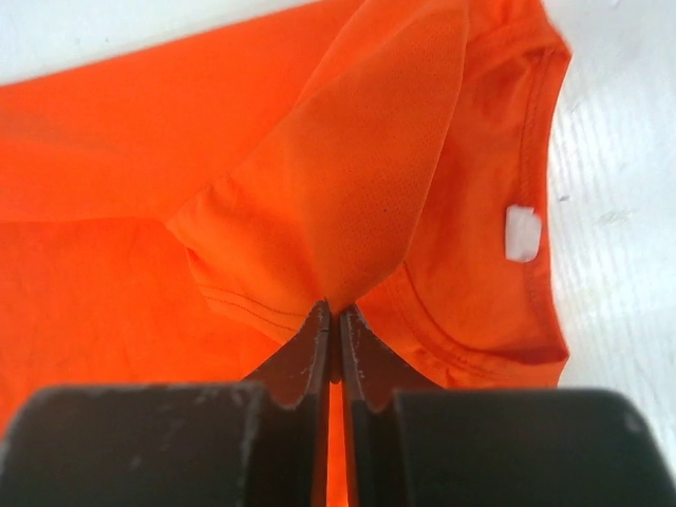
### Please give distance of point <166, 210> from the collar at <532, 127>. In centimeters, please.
22.3 centimeters

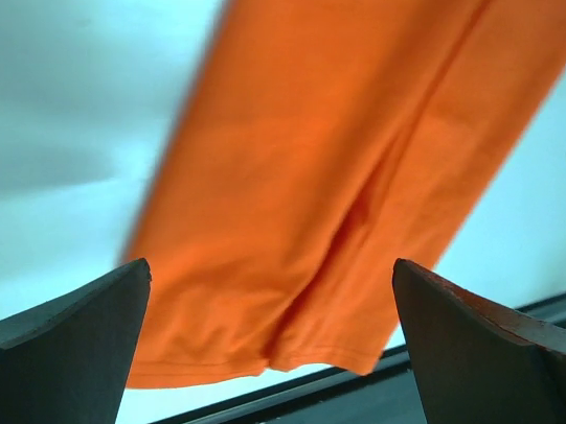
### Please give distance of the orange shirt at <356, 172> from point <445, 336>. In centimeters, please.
13.7 centimeters

